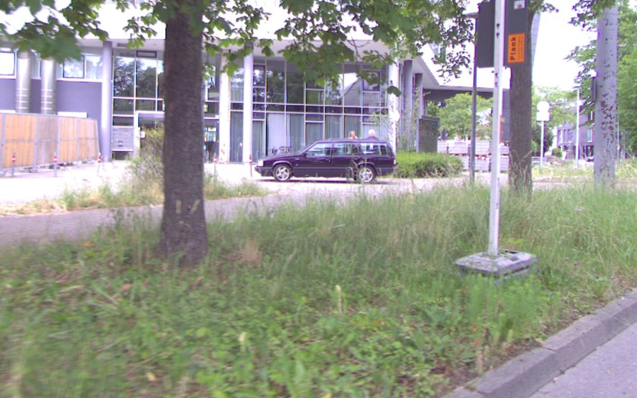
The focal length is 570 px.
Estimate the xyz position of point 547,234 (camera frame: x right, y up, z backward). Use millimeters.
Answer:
(2396, -341, -6534)

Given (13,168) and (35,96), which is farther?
(35,96)

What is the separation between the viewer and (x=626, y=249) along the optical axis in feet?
21.9

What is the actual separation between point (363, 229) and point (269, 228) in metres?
1.11

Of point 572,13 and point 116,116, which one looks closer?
point 572,13

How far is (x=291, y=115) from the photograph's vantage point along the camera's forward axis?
3444 centimetres

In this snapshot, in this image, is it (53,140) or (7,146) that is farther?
(53,140)

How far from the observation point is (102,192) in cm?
1038

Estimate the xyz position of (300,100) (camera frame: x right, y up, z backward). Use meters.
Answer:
(-1.24, 6.48, -38.38)

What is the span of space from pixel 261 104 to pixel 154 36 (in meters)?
7.79

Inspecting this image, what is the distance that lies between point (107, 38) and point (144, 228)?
6.97 ft

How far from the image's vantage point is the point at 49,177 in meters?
19.3

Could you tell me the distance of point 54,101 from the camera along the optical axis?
29.2m

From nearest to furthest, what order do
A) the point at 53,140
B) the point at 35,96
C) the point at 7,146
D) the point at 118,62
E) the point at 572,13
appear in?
the point at 572,13, the point at 7,146, the point at 53,140, the point at 35,96, the point at 118,62

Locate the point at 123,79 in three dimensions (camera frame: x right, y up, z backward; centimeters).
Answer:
(-1451, 856, -4004)

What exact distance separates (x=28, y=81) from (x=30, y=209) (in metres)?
22.3

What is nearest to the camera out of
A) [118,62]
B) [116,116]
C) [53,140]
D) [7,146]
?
[7,146]

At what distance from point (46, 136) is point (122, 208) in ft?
59.9

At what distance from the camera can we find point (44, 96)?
28.0 m

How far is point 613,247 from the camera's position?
21.9 feet

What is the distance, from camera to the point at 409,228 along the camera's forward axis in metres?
6.86

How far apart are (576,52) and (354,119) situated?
55.3 ft

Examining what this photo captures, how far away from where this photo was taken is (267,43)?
741 cm
